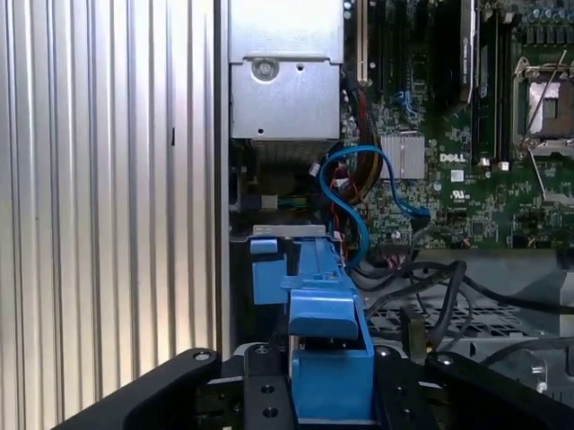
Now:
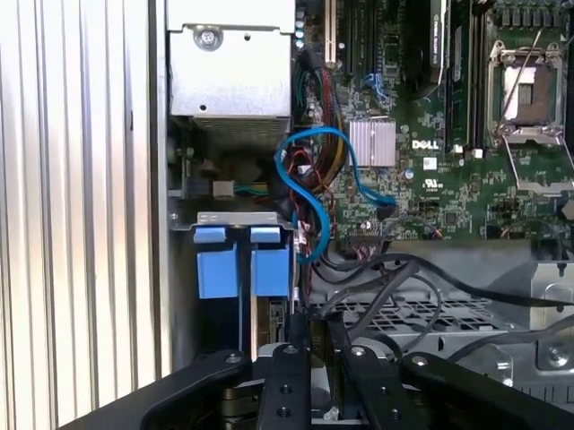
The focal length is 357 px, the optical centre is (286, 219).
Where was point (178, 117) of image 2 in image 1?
[237, 140]
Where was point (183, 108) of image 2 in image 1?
[243, 132]
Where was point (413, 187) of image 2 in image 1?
[441, 198]
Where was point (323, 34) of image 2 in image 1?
[355, 54]
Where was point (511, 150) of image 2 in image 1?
[537, 162]
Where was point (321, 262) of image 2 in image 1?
[352, 270]
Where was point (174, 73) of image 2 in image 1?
[235, 100]
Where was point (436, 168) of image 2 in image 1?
[463, 180]
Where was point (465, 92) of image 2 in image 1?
[492, 108]
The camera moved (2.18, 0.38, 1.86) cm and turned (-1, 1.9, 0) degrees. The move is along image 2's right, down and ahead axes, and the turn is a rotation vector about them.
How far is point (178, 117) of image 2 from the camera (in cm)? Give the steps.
Match in image 1: (237, 140)
Lens distortion: small
Without the rotation = (237, 140) rotated by (1, -1.9, 0) degrees = (225, 133)
Disparity in x = 225 - 178 = 47 px
Pixels from centre = 225 - 286 = -61 px
Depth = (focal length · move right - pixels from centre · move ahead) / disparity = (357 · 2.18 - (-61) · 1.86) / 47 = (778.26 - (-113.46)) / 47 = 891.72 / 47 = 19.0 cm
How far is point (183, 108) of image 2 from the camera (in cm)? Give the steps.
Match in image 1: (243, 132)
Lens distortion: small
Without the rotation = (243, 132) rotated by (1, -1.9, 0) degrees = (231, 125)
Disparity in x = 231 - 183 = 48 px
Pixels from centre = 231 - 286 = -55 px
Depth = (focal length · move right - pixels from centre · move ahead) / disparity = (357 · 2.18 - (-55) · 1.86) / 48 = (778.26 - (-102.3)) / 48 = 880.56 / 48 = 18.3 cm
